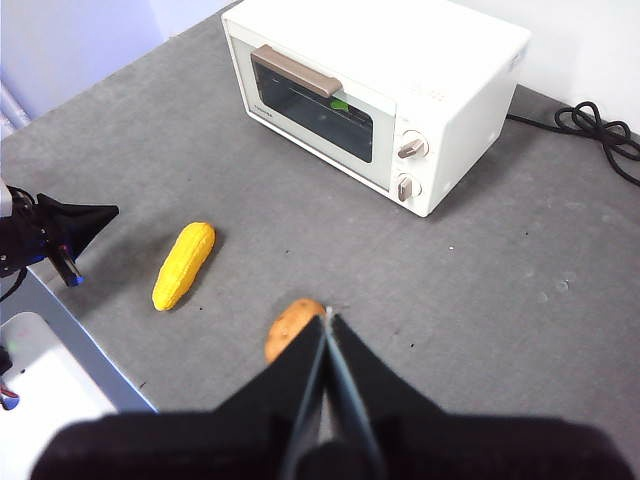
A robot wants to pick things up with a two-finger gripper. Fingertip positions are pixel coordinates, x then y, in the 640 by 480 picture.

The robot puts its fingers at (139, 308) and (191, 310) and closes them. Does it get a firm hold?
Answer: No

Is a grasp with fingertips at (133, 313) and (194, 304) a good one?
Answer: No

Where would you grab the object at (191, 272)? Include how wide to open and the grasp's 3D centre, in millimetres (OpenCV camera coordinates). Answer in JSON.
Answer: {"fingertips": [[158, 268], [217, 267]], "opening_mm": 81, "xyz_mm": [-192, 40, 620]}

